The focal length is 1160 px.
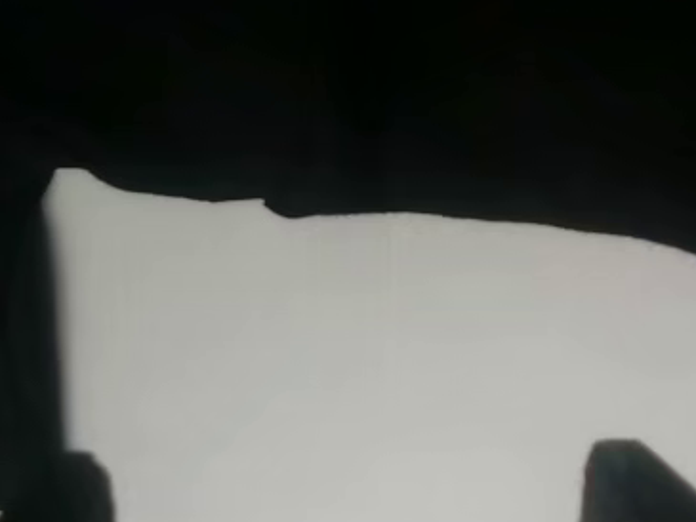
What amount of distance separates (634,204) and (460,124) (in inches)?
1.22

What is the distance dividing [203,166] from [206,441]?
5.5 cm

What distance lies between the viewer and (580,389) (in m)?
0.20

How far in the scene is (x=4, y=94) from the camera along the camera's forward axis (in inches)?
8.92

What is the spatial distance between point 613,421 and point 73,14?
12.2 cm

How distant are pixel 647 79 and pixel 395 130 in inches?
1.67

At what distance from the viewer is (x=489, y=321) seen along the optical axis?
20.1 cm

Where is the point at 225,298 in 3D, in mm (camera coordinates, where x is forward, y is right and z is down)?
(219, -23, 7)

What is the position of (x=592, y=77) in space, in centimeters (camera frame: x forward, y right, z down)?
(18.6, 3.9, -2.9)

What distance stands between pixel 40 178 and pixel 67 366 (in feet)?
0.13

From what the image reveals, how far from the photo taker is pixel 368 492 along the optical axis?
0.22 metres

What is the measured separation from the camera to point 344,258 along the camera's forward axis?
20.9 centimetres

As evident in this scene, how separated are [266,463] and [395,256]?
1.97 inches

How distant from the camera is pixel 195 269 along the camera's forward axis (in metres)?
0.22

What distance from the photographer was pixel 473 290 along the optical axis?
20.1 cm

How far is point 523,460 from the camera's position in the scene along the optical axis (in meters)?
0.20

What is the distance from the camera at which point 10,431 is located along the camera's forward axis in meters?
0.25

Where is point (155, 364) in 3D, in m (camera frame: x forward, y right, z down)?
(0.230, -0.038, 0.021)
